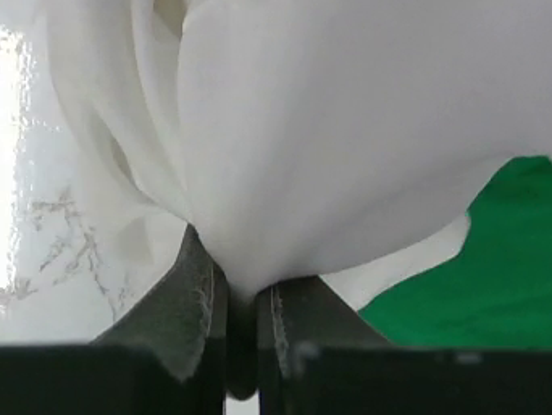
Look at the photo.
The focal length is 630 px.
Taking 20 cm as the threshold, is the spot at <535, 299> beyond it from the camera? Yes.
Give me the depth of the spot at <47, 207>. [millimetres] 358 mm.
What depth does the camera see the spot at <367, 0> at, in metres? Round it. 0.12 m.
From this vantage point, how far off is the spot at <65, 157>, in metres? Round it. 0.35 m.
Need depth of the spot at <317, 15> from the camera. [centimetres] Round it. 12 cm.
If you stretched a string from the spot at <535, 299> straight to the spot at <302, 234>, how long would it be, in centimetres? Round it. 25 cm.
